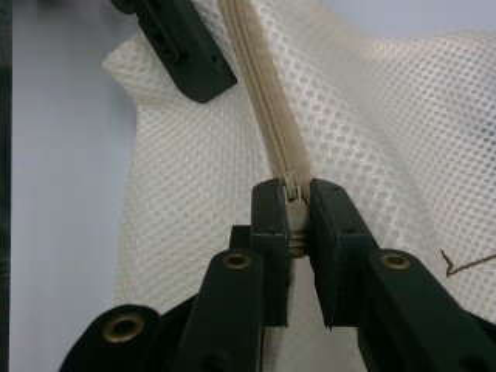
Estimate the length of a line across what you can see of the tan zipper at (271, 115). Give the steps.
Real size ≈ 1.1 cm
Endpoints: (258, 120), (290, 110)
Apparent size = √((290 - 258)² + (120 - 110)²) = 34 px
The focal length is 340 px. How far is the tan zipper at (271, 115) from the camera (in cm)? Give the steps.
Depth = focal length × real size / apparent size = 340 × 1.1 / 34 = 11.0 cm
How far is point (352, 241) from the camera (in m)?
0.072
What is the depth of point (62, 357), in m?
0.133
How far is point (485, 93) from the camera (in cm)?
17.8
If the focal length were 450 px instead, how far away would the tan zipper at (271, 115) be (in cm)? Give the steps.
Depth = focal length × real size / apparent size = 450 × 1.1 / 34 = 14.6 cm
